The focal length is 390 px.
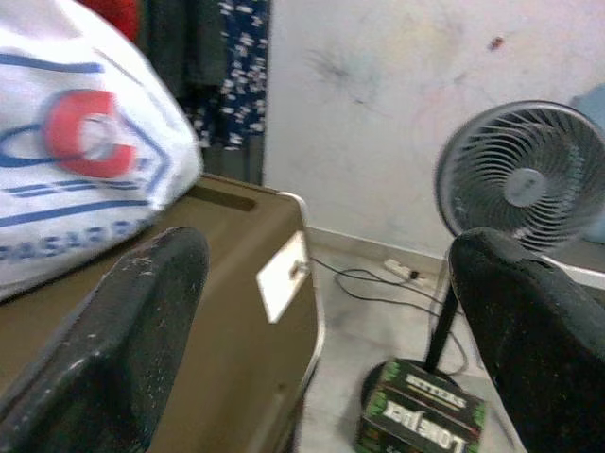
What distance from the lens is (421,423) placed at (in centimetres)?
80.7

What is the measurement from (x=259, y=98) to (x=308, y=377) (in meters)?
0.93

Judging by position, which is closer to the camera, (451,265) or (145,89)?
(451,265)

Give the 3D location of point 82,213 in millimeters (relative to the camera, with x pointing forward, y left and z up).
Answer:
(256, 148, 9)

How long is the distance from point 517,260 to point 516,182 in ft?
1.97

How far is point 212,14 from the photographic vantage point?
0.81 meters

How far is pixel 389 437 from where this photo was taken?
0.80m

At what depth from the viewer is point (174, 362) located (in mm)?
81

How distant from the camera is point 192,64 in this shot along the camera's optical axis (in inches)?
33.08

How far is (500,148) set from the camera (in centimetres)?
59.6

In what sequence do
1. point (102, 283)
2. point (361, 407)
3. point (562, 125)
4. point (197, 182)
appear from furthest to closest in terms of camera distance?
point (361, 407) > point (562, 125) > point (197, 182) > point (102, 283)

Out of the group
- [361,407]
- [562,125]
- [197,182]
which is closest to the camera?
[197,182]

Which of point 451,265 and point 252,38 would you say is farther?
point 252,38

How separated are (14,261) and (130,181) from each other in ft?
0.28

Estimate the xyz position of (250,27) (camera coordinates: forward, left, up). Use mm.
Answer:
(1051, 147, 548)

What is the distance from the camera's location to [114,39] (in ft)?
1.09

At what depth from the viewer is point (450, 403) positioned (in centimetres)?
84.4

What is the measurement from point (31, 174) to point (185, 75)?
0.71m

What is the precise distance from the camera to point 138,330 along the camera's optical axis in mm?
61

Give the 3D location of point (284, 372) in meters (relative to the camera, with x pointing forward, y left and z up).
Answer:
(0.366, 0.019, -0.139)

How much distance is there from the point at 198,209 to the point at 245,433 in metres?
0.21

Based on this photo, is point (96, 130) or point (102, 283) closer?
point (102, 283)

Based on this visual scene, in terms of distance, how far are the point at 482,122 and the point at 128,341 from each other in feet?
2.08
